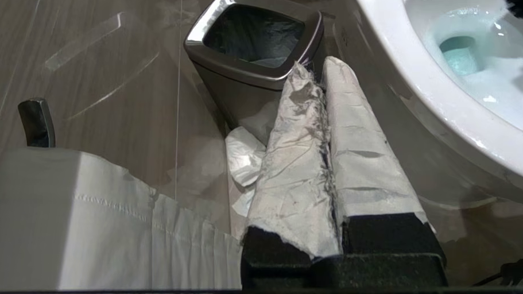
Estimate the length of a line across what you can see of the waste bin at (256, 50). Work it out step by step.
Real span ≈ 25.4 cm
Opposite edges: (215, 102), (295, 2)
Span in the image = √((295 − 215)² + (102 − 2)²) = 128 px
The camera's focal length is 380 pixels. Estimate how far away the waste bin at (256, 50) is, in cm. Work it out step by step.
Distance = focal length × real span / span in the image = 380 × 25.4 / 128 = 75.4 cm
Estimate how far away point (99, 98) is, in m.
0.414
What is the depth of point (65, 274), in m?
0.169
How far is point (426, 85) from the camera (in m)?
0.422
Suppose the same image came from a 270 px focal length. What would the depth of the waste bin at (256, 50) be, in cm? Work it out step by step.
Distance = focal length × real span / span in the image = 270 × 25.4 / 128 = 53.6 cm
